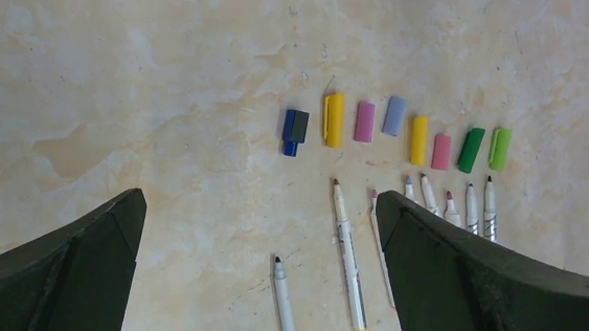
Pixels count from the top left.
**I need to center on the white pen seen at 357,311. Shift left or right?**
Looks like right.

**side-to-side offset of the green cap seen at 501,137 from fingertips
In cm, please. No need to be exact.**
Maybe 23 cm right.

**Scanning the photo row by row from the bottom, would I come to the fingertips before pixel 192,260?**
No.

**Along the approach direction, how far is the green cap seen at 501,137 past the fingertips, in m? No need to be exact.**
Estimated 0.18 m.

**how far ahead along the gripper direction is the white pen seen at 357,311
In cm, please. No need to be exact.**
Approx. 3 cm.

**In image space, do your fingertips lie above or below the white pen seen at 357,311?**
In the frame, the fingertips are above the white pen seen at 357,311.

